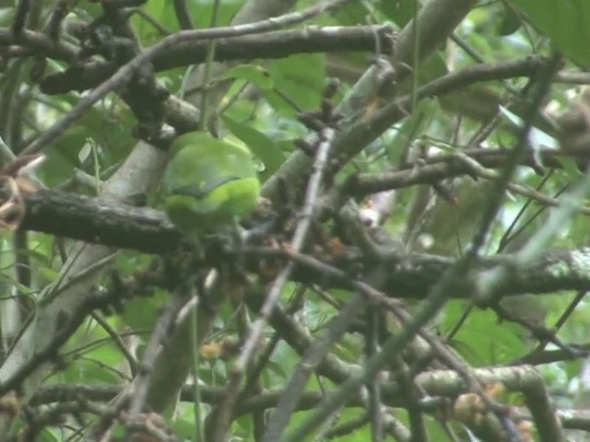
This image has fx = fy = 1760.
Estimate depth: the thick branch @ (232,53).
140.0 cm
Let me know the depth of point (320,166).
112.7 cm
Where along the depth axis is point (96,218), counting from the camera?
123.8 cm
